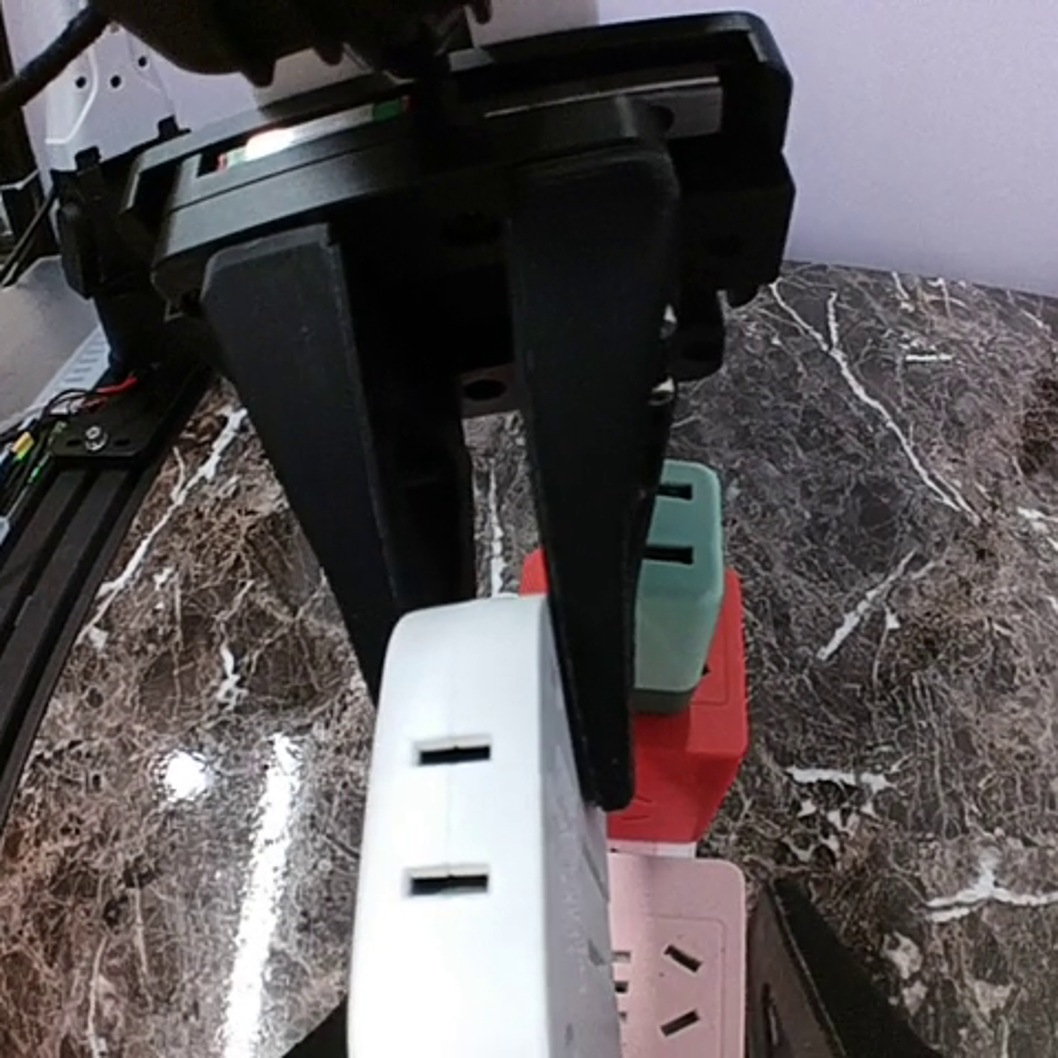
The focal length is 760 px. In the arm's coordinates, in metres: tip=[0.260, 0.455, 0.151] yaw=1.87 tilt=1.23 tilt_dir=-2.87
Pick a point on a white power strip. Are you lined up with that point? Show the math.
White power strip: at (481, 948)
Going straight down, the gripper lands at: (616, 914)
Error right in the image ≈ -0.014 m
Error up in the image ≈ -0.016 m
Image right, in the arm's axes = (cos(yaw), sin(yaw)) = (cos(1.87), sin(1.87)) = (-0.295, 0.956)
Image up, in the arm's axes = (-sin(yaw), cos(yaw)) = (-0.956, -0.295)
Move = error right × image right + error up × image up = -0.014 × (-0.295, 0.956) + (-0.016) × (-0.956, -0.295) = (0.019, -0.009) m
New position = tip + move = (0.260, 0.455) + (0.019, -0.009) = (0.279, 0.446) m
Length of the move = √(0.019² + (-0.009)²) = 0.021 m
Lined up (within 0.02 m)? 0.021 ≥ 0.02, so no
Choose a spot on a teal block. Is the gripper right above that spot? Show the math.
Teal block: at (682, 574)
Going straight down, the gripper lands at: (616, 914)
Error right in the image ≈ 0.012 m
Error up in the image ≈ 0.067 m
Image right, in the arm's axes = (cos(yaw), sin(yaw)) = (cos(1.87), sin(1.87)) = (-0.295, 0.956)
Image up, in the arm's axes = (-sin(yaw), cos(yaw)) = (-0.956, -0.295)
Move = error right × image right + error up × image up = 0.012 × (-0.295, 0.956) + 0.067 × (-0.956, -0.295) = (-0.068, -0.008) m
New position = tip + move = (0.260, 0.455) + (-0.068, -0.008) = (0.192, 0.447) m
Length of the move = √((-0.068)² + (-0.008)²) = 0.068 m
Lined up (within 0.02 m)? 0.068 ≥ 0.02, so no
